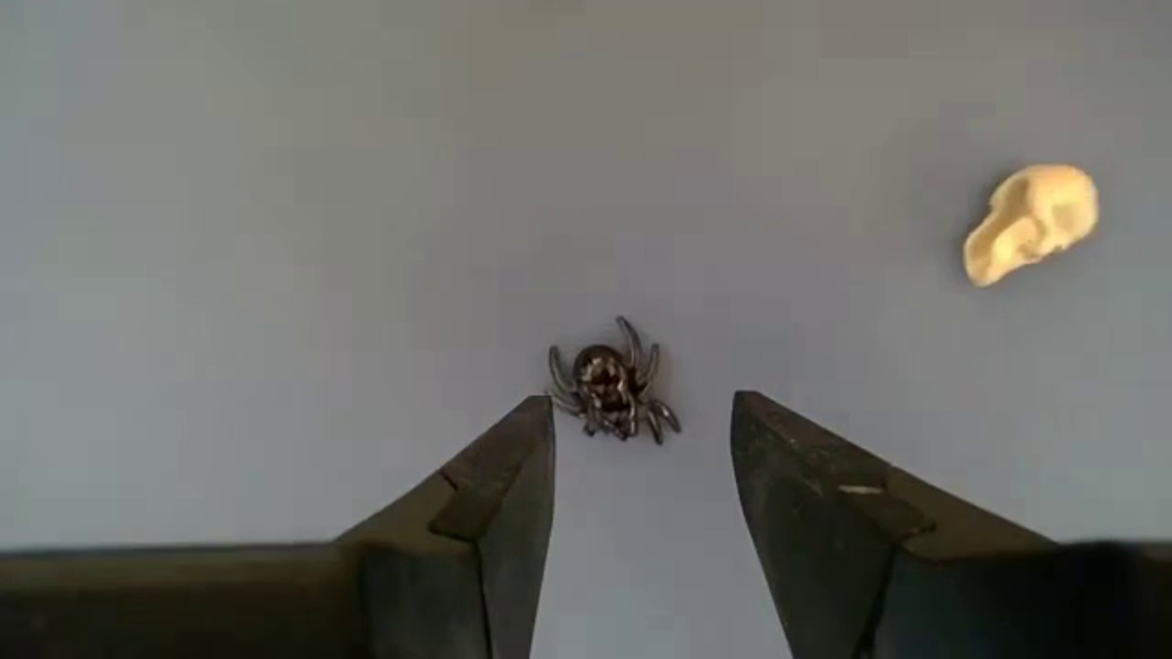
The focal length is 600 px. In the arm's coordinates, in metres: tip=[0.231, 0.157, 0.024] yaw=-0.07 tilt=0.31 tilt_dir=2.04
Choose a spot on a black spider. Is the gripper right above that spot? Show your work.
Black spider: pixel (610, 387)
Where the gripper would land: (647, 401)
Error right in the image ~ -0.008 m
Error up in the image ~ 0.003 m
Image right, in the arm's axes = (cos(yaw), sin(yaw)) = (cos(-0.07), sin(-0.07)) = (0.998, -0.070)
Image up, in the arm's axes = (-sin(yaw), cos(yaw)) = (0.070, 0.998)
Move = error right * image right + error up * image up = -0.008 * (0.998, -0.070) + 0.003 * (0.070, 0.998) = (-0.008, 0.004) m
Goal = tip + move = (0.231, 0.157) + (-0.008, 0.004) = (0.223, 0.161) m
Length of the move = sqrt((-0.008)**2 + 0.004**2) = 0.009 m
Lined up (within 0.02 m)? 0.009 < 0.02, so yes
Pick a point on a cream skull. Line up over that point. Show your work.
Cream skull: pixel (1031, 224)
Where the gripper would land: (647, 401)
Error right in the image ~ 0.073 m
Error up in the image ~ 0.038 m
Image right, in the arm's axes = (cos(yaw), sin(yaw)) = (cos(-0.07), sin(-0.07)) = (0.998, -0.070)
Image up, in the arm's axes = (-sin(yaw), cos(yaw)) = (0.070, 0.998)
Move = error right * image right + error up * image up = 0.073 * (0.998, -0.070) + 0.038 * (0.070, 0.998) = (0.076, 0.033) m
Goal = tip + move = (0.231, 0.157) + (0.076, 0.033) = (0.307, 0.190) m
Length of the move = sqrt(0.076**2 + 0.033**2) = 0.083 m
Already lined up (within 0.02 m)? 0.083 >= 0.02, so no
